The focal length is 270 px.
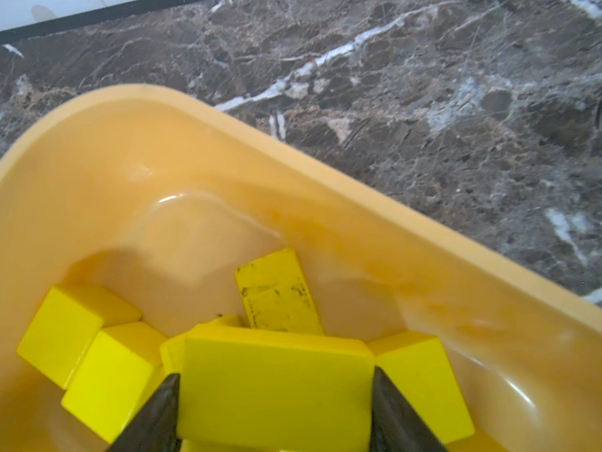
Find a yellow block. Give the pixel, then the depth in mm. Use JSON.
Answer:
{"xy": [275, 404], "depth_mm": 82}

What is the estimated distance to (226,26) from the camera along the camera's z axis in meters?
0.177

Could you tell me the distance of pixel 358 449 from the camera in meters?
0.084

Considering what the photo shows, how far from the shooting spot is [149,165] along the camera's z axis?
118 mm

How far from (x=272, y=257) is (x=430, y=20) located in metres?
0.166

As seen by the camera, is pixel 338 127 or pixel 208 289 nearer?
pixel 208 289

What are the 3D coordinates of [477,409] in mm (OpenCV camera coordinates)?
(74, 73, 124)

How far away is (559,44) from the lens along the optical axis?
0.171 meters

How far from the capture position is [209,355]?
82 mm

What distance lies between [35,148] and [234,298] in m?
0.097

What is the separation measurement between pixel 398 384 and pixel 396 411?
0.030 m

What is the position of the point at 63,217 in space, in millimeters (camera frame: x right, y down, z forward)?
(-99, -3, 103)

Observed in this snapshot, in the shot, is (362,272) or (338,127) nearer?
(362,272)

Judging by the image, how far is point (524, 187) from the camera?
15.2 cm

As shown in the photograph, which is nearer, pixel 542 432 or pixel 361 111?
pixel 542 432

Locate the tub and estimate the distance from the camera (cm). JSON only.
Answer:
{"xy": [95, 155], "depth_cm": 10.2}

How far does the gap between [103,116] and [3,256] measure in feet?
0.199

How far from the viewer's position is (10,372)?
0.106m

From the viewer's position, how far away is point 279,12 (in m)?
0.179
